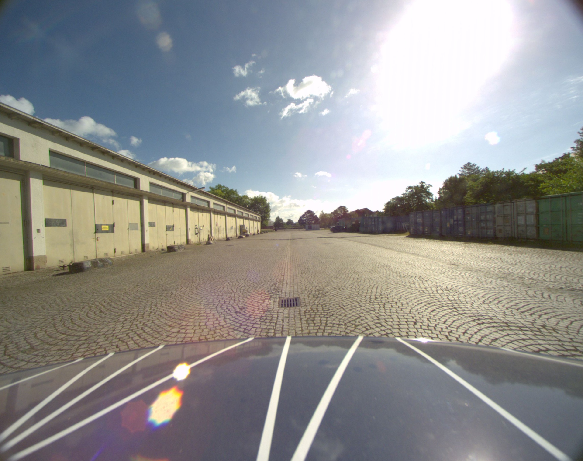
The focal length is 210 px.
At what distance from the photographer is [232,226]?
1379 inches

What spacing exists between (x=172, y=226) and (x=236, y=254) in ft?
26.3

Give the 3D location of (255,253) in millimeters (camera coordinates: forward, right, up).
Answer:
(13531, -2340, -1462)

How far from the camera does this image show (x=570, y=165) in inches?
633

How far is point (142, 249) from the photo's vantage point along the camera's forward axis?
13702 mm

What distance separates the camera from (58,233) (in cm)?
878

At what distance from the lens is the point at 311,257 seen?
36.9 feet

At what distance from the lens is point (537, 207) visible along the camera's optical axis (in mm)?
12120

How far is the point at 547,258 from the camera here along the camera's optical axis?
8427mm

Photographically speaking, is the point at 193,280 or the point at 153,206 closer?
the point at 193,280

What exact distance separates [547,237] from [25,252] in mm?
24017

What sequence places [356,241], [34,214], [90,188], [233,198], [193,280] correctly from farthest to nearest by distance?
[233,198], [356,241], [90,188], [34,214], [193,280]

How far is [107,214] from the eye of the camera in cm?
1116

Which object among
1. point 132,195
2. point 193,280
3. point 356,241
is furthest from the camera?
point 356,241

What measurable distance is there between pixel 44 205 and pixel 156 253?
6199 millimetres

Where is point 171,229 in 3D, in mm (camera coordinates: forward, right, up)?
(17102, -9777, 56)

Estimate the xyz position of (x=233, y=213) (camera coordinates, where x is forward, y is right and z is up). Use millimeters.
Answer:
(35857, -9908, 2917)

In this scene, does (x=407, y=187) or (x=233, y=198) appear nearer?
(x=407, y=187)

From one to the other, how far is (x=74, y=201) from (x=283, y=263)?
9885 mm

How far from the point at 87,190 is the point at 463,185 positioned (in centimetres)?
6408

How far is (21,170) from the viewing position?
24.5 feet

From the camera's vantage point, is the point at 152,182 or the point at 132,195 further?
the point at 152,182

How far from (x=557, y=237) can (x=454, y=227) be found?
6795 mm
